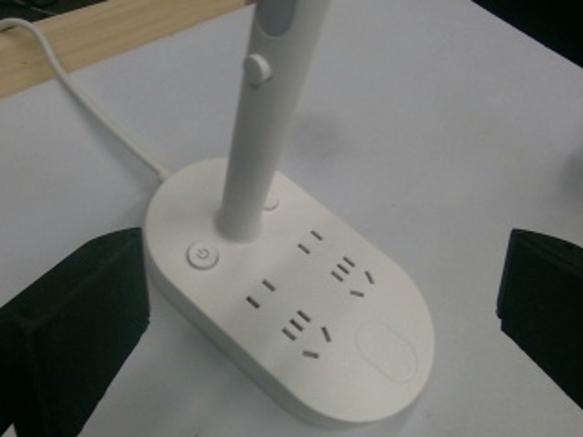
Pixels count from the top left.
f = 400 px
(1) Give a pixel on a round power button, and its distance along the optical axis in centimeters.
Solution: (203, 255), 20.4 centimetres
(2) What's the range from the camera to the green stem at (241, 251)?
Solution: I can't see the green stem here.
